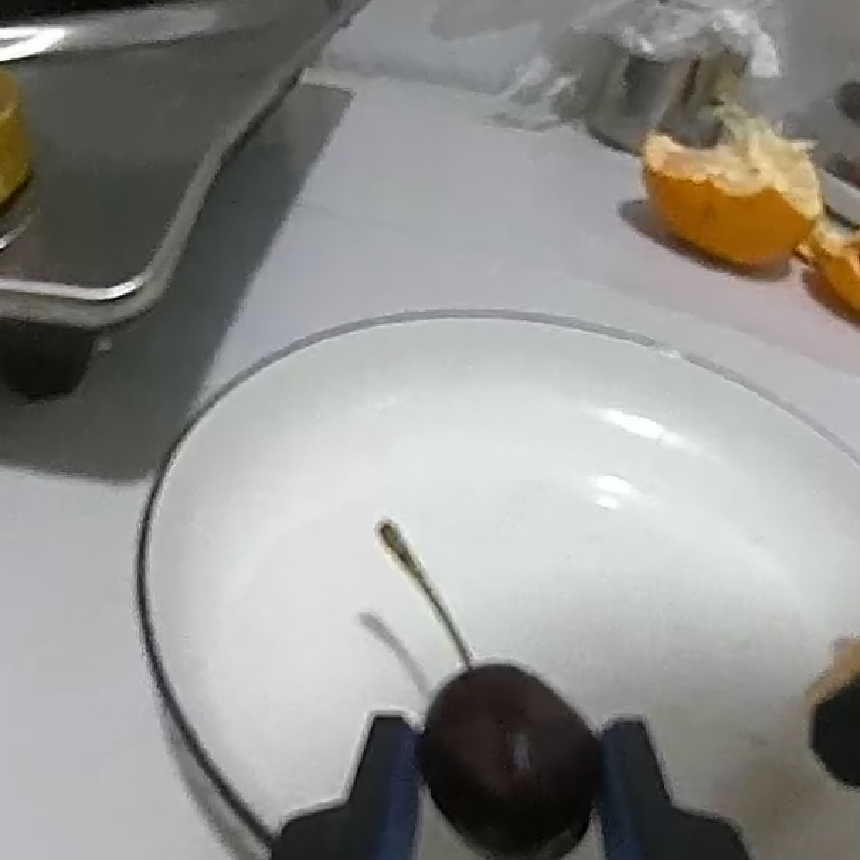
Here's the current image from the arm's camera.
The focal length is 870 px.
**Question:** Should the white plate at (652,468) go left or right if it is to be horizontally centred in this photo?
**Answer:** Left.

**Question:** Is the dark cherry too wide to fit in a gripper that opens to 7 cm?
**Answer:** No.

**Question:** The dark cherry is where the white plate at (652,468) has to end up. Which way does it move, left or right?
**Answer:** Left.

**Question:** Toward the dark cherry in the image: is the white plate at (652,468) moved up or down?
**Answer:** Down.

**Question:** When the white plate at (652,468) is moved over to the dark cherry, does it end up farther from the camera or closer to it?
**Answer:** Closer.

